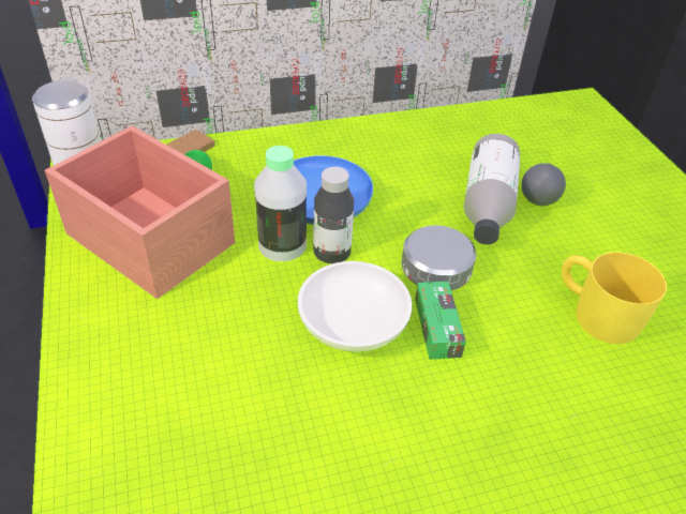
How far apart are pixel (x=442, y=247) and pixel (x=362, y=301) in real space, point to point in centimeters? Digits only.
11.4
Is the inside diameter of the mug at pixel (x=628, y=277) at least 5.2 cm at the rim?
yes
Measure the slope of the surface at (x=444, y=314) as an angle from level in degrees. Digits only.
0
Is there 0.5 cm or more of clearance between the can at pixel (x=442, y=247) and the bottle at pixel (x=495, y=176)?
yes
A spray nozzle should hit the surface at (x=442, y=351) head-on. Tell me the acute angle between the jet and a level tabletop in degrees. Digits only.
0
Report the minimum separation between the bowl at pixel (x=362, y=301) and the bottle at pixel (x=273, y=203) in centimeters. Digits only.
5.7
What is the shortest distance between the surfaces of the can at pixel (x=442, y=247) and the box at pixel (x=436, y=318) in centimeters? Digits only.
0.7
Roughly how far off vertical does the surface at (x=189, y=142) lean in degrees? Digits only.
90
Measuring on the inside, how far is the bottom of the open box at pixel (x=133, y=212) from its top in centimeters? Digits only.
8.9
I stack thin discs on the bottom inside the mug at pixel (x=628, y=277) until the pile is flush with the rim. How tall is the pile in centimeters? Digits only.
6.5
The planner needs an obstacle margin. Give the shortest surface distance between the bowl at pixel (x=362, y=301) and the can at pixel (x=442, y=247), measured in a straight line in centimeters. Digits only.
3.0
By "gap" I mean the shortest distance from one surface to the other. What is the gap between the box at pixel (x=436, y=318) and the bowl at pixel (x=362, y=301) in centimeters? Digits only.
1.3
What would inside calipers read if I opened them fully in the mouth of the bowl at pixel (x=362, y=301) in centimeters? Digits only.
11.4
